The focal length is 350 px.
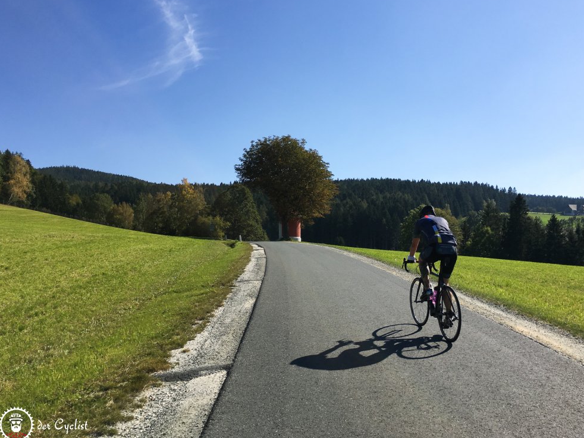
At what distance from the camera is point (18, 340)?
8605 millimetres

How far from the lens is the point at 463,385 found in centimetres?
442

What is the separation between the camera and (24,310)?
1114cm

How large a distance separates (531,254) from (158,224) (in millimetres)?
69593

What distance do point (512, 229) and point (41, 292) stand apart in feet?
244

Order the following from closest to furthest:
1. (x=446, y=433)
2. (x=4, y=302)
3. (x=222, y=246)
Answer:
1. (x=446, y=433)
2. (x=4, y=302)
3. (x=222, y=246)

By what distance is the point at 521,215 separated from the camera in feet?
215

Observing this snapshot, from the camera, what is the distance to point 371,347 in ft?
19.1

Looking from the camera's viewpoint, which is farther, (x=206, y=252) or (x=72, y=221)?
(x=72, y=221)

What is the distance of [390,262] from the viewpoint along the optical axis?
18532 mm

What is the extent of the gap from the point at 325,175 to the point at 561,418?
1613 inches

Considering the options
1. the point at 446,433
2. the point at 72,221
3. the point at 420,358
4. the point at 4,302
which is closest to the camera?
the point at 446,433

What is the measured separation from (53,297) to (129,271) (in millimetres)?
4413

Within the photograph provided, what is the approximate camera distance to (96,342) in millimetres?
7340

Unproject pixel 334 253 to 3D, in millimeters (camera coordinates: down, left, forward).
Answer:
(2320, -2873, 23372)

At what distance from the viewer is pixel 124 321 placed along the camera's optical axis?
882 cm

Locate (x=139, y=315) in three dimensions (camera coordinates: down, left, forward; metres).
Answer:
(2.50, 3.97, 9.12)

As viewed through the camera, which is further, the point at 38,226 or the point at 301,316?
the point at 38,226

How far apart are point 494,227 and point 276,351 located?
83.4m

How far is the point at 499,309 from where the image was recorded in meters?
8.75

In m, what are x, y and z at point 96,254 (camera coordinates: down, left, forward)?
(2.19, 12.00, 21.57)

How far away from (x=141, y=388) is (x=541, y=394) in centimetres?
497

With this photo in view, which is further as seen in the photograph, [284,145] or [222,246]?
[284,145]
